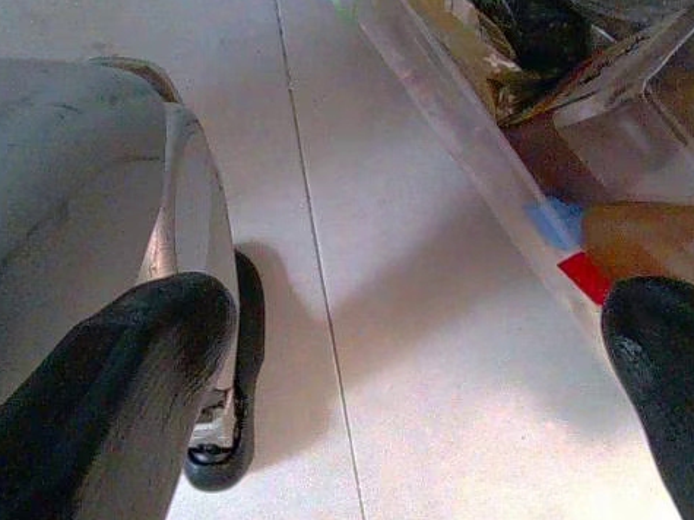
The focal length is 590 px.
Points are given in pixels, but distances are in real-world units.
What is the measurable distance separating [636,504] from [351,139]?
457mm

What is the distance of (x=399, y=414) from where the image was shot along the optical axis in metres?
0.561

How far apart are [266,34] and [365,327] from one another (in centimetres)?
29.4

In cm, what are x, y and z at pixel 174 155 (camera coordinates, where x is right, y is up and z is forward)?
(-5.6, 3.4, 19.3)

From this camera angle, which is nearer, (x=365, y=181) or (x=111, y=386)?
(x=111, y=386)

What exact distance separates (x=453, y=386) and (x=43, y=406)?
0.527 m

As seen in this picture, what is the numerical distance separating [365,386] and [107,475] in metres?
0.504

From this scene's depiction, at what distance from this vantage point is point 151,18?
555 mm

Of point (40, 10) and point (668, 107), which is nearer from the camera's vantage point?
point (668, 107)

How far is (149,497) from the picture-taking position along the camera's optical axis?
77 mm

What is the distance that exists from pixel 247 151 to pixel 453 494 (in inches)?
14.95

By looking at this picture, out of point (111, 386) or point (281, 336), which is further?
point (281, 336)

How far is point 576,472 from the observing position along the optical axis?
22.56 inches

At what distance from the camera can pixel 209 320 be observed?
3.81 inches

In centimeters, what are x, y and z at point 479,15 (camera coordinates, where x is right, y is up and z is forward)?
(7.1, 13.1, 30.8)

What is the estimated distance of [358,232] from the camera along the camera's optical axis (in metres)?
0.560

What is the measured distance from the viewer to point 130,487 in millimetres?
71

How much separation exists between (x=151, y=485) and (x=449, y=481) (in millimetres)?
536

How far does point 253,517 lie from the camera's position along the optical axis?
0.554 meters

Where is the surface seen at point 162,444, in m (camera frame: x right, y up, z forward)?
(-0.024, -0.024, 0.080)

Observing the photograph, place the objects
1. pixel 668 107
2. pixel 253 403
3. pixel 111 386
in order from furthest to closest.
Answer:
pixel 253 403 > pixel 668 107 > pixel 111 386

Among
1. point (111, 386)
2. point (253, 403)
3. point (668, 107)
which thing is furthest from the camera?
point (253, 403)

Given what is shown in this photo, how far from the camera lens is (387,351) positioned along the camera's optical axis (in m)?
0.559
